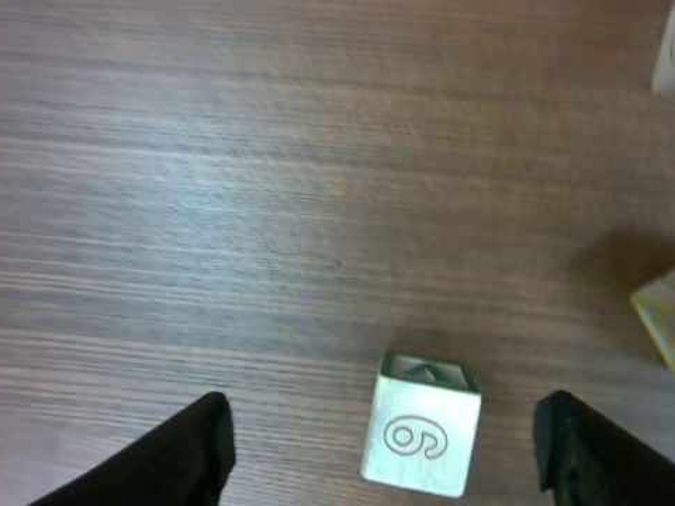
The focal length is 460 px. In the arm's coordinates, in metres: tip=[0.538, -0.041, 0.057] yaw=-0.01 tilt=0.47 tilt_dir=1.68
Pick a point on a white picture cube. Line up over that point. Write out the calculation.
White picture cube: pixel (426, 401)
Going straight down, the gripper lands at: (397, 373)
Error right in the picture ≈ 0.008 m
Error up in the picture ≈ -0.008 m
Picture right, in the arm's axes = (cos(yaw), sin(yaw)) = (cos(-0.01), sin(-0.01)) = (1.000, -0.010)
Picture up, in the arm's axes = (-sin(yaw), cos(yaw)) = (0.010, 1.000)
Move = error right × picture right + error up × picture up = 0.008 × (1.000, -0.010) + (-0.008) × (0.010, 1.000) = (0.008, -0.008) m
Target = tip + move = (0.538, -0.041) + (0.008, -0.008) = (0.546, -0.049) m
Distance to move = √(0.008² + (-0.008)²) = 0.011 m
Lined up already (within 0.02 m)? 0.011 < 0.02, so yes
